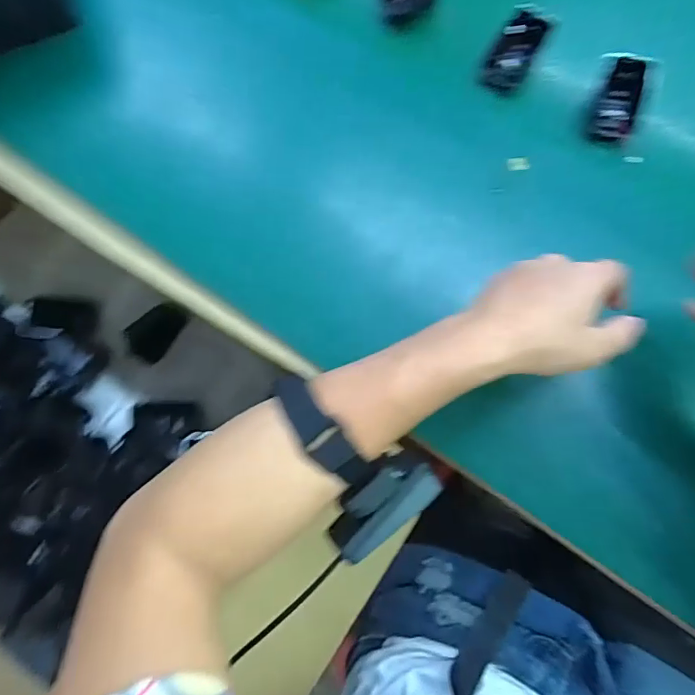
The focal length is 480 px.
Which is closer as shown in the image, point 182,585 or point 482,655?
point 182,585

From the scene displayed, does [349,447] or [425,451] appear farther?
[425,451]

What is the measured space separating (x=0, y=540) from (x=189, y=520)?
36.2 cm

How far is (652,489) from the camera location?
39.2 centimetres

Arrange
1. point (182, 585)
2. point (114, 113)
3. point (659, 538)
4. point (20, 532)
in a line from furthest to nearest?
point (114, 113) > point (20, 532) > point (659, 538) > point (182, 585)

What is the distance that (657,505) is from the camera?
1.284ft

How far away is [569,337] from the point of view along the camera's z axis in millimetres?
284

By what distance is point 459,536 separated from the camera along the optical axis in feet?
1.827

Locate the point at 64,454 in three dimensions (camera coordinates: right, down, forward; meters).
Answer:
(-0.298, 0.110, 0.524)

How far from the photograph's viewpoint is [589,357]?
294 mm

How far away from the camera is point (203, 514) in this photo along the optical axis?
0.860ft

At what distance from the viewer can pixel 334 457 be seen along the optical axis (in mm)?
274

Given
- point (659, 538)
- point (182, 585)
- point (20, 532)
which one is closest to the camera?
point (182, 585)

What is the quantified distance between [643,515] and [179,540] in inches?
13.96

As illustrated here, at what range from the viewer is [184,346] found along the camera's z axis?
1.844 feet

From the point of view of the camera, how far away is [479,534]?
542 mm

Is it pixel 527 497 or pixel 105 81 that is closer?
pixel 527 497

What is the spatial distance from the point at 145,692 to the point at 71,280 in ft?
1.726

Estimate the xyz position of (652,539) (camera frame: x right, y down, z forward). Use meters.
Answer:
(0.243, 0.152, 0.391)

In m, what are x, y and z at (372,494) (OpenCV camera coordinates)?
(0.014, 0.082, 0.279)

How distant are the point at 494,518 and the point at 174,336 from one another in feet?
1.295

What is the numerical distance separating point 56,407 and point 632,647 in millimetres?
583
